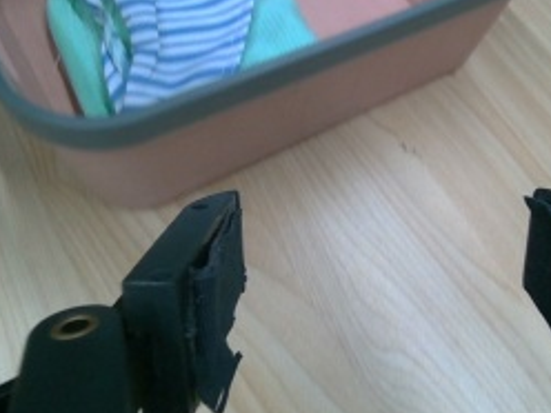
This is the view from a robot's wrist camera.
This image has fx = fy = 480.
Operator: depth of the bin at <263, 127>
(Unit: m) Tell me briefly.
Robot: Estimated at 0.231 metres.
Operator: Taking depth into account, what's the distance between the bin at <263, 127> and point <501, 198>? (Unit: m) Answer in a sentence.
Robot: They're about 0.144 metres apart.
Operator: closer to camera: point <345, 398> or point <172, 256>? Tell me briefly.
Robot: Closer: point <172, 256>
